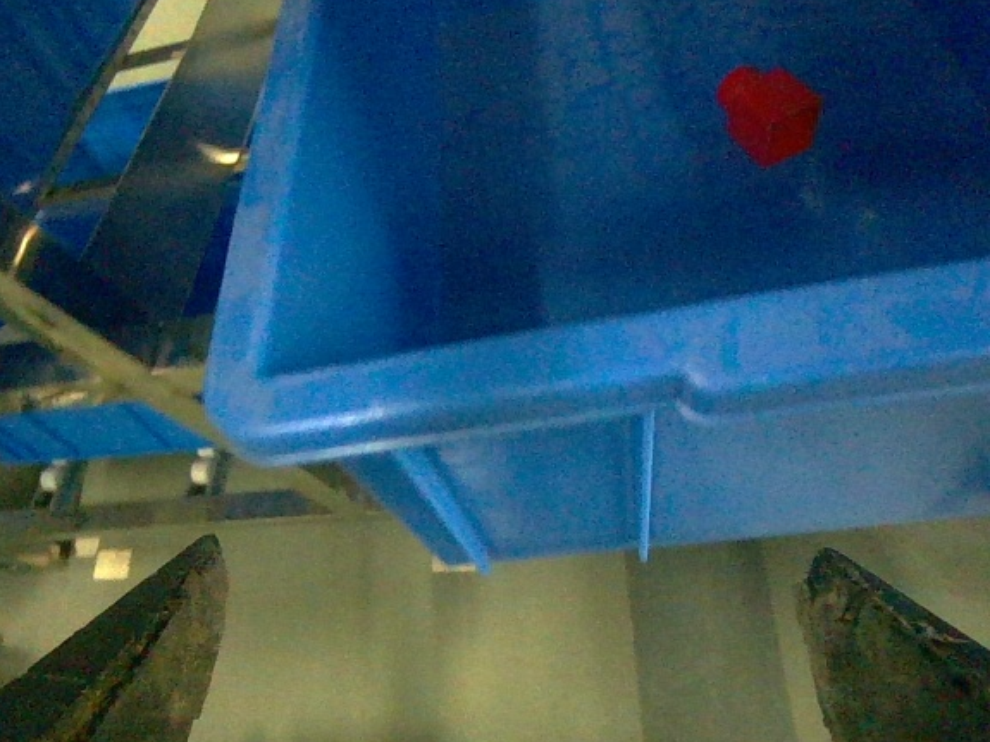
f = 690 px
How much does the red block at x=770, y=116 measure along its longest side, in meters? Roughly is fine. ~0.06 m
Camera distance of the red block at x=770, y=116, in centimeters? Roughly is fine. ~38 cm
